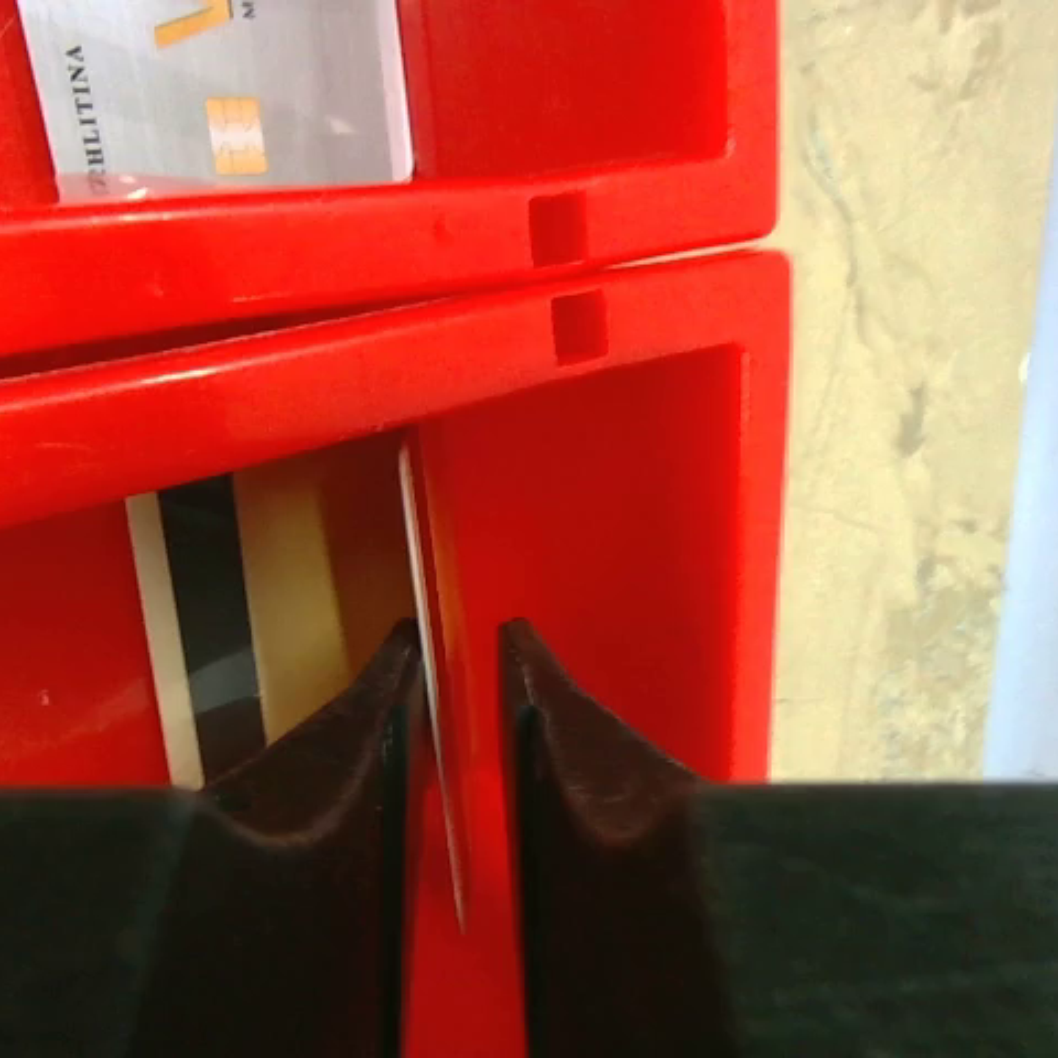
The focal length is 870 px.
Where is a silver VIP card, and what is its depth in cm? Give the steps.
Position in the image: (236, 93)
Opposite edges: (42, 96), (404, 96)
Apparent size = 404 - 42 = 362 px
Actual size ≈ 5.6 cm
Distance from the camera = focal length × actual size / apparent size = 870 × 5.6 / 362 = 13.5 cm
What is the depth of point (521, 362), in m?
0.086
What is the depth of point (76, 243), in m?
0.063
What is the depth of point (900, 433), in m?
0.268
